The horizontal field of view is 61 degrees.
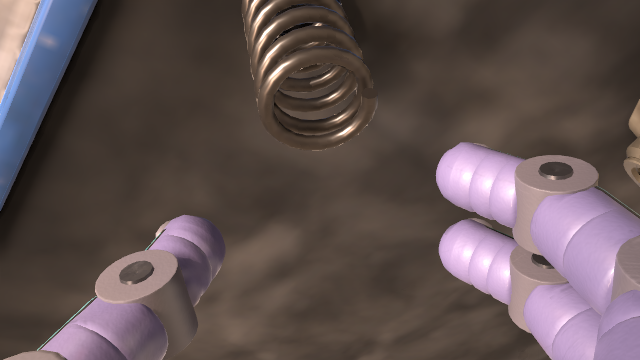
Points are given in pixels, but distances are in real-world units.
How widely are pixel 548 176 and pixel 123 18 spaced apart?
9.5 centimetres

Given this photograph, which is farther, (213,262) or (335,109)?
(335,109)

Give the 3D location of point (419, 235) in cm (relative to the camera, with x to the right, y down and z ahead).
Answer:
(3.7, 2.0, 20.1)

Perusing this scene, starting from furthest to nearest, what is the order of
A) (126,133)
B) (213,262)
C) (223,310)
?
1. (223,310)
2. (126,133)
3. (213,262)

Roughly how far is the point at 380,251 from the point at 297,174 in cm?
5.6

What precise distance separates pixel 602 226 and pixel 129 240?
0.146m

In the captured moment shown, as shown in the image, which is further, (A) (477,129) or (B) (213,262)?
(A) (477,129)

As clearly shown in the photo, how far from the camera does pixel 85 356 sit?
0.067 meters

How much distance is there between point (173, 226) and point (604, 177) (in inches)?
6.48

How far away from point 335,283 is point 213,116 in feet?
0.317

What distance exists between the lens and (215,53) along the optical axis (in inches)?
5.16

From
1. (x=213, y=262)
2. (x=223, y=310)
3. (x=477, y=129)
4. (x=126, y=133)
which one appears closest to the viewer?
(x=213, y=262)

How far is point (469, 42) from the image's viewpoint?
0.142 metres

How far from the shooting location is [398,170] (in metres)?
0.173

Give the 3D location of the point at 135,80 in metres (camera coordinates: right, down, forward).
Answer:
(-0.045, -0.024, 0.132)

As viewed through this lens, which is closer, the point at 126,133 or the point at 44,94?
the point at 44,94

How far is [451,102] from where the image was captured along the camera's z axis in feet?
0.513

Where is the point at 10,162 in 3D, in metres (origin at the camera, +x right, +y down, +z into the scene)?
(-0.074, -0.004, 0.131)

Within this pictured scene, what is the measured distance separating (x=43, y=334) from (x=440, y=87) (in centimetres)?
16.8

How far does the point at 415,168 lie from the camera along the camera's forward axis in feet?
0.571

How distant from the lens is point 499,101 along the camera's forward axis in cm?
15.9

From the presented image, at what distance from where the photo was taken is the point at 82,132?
0.461 ft

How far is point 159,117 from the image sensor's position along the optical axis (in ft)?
0.465
